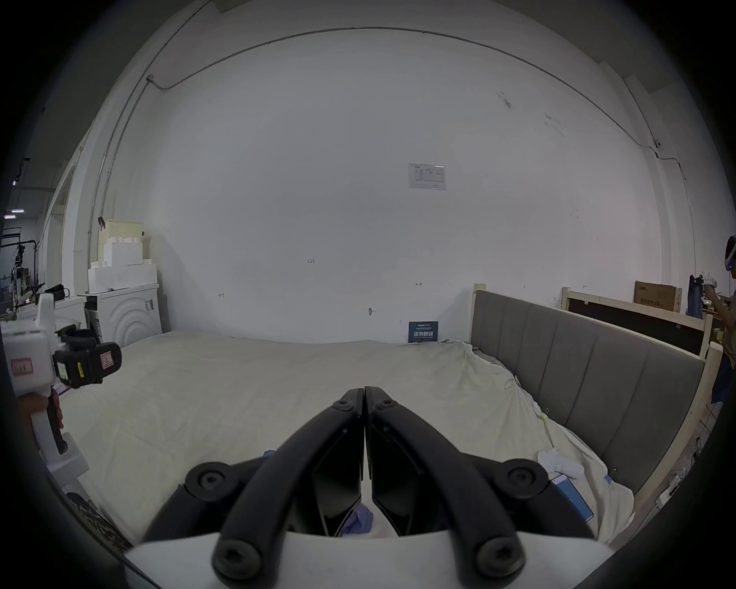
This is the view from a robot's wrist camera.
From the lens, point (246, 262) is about 120.9cm away.
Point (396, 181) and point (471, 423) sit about 121.1cm from each other.
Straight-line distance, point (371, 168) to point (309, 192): 39.1cm.
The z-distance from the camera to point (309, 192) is 115.6cm.
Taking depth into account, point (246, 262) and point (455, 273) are 127.3cm apart.
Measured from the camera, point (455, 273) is 120.8cm away.
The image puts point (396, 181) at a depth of 114.4cm.
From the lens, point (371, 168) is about 113.5cm away.
